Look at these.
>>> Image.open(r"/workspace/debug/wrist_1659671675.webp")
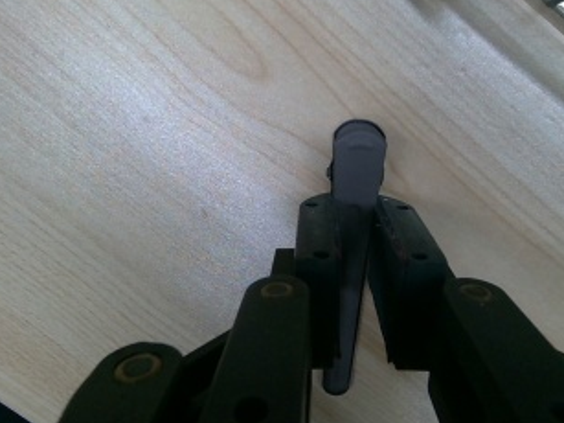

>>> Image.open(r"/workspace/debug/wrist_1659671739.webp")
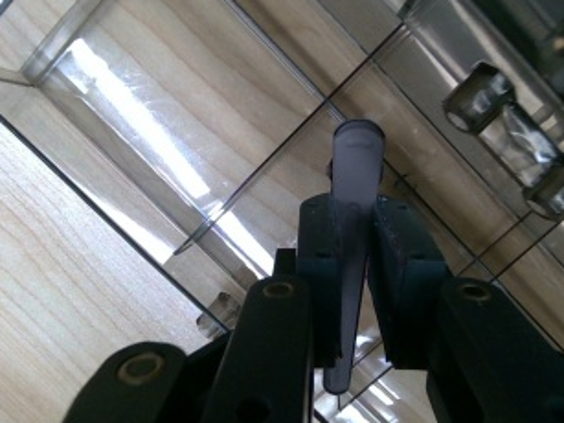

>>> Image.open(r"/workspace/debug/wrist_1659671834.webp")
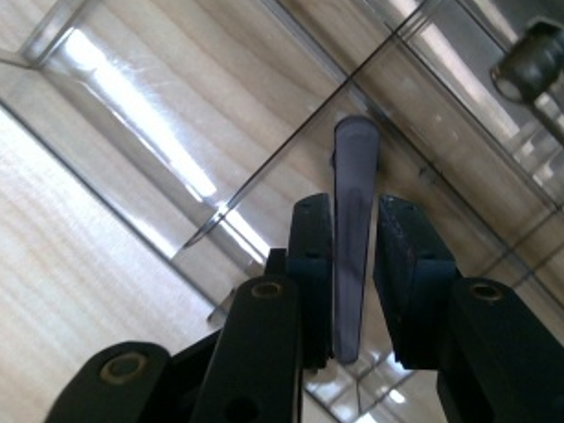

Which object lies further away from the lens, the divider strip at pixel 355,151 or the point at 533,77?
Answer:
divider strip at pixel 355,151
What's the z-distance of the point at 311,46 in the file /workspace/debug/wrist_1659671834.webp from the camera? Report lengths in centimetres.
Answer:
12.0
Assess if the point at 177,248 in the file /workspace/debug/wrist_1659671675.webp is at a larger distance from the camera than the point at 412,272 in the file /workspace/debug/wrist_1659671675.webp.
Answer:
yes
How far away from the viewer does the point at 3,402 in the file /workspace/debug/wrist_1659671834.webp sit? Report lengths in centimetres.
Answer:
14.9
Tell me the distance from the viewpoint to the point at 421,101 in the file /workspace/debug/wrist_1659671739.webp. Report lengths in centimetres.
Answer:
12.6
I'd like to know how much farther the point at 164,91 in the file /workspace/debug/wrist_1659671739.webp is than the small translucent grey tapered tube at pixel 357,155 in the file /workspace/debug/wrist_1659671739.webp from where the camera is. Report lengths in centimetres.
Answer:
4.9
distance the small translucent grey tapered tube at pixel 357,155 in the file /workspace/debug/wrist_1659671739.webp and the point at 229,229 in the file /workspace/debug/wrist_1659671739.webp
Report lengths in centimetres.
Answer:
6.6
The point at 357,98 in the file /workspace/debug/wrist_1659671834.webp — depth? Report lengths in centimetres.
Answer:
12.0
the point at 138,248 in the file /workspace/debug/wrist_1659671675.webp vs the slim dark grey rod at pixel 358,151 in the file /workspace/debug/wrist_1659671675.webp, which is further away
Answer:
point at 138,248 in the file /workspace/debug/wrist_1659671675.webp
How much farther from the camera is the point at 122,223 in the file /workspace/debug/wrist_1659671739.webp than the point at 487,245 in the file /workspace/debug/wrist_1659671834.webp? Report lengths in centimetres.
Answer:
2.1
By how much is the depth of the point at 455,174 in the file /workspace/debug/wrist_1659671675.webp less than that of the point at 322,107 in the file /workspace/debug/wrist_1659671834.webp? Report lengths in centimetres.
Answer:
2.1
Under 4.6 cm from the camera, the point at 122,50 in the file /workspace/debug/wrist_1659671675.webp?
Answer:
no
